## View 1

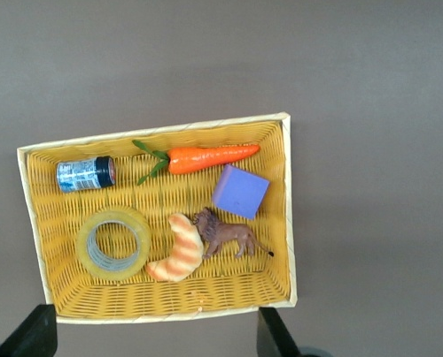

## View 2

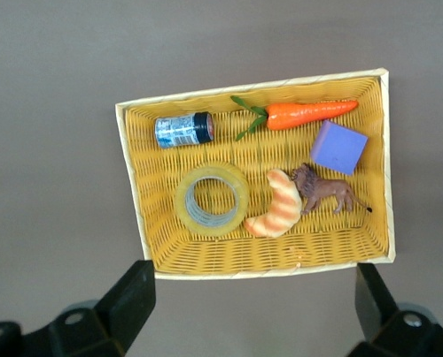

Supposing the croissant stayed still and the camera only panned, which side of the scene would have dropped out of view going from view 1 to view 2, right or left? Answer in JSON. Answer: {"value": "right"}
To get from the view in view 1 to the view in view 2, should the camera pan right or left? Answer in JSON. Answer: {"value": "left"}
